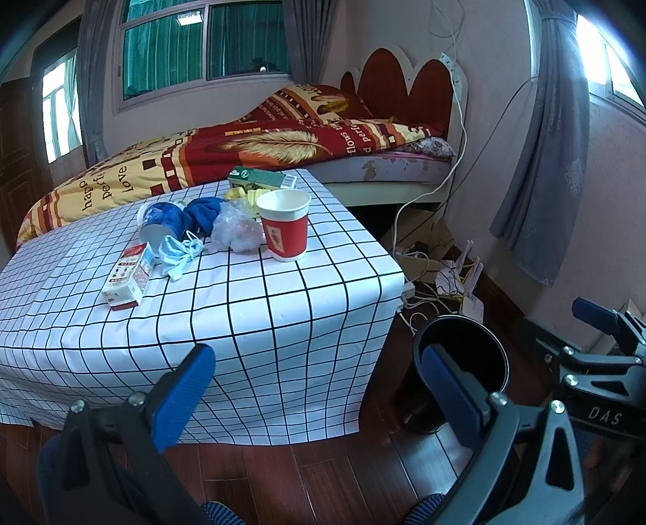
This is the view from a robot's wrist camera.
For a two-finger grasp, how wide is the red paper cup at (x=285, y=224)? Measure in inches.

My estimate is 2.3 in.

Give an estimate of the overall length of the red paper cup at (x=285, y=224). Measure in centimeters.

Roughly 9.9 cm.

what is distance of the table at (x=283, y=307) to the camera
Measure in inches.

Looks like 10.6 in.

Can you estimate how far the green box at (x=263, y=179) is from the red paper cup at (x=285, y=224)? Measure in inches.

That's roughly 7.5 in.

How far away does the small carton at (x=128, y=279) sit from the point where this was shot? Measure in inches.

Close to 9.6 in.

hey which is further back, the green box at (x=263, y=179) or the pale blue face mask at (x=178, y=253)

The green box, it's more distant.

